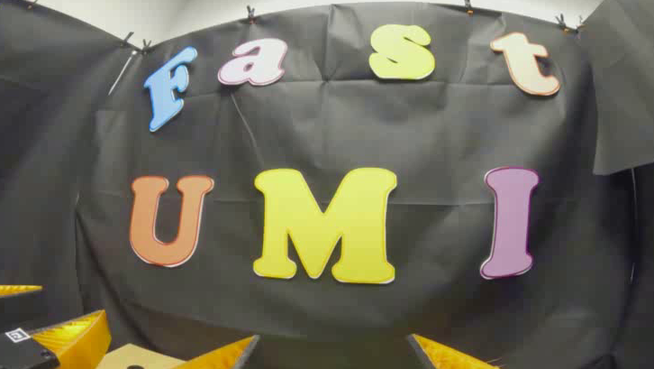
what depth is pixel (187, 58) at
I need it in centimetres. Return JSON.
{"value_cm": 96.4}
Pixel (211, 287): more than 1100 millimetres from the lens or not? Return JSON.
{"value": false}
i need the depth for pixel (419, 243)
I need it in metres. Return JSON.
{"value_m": 0.652}
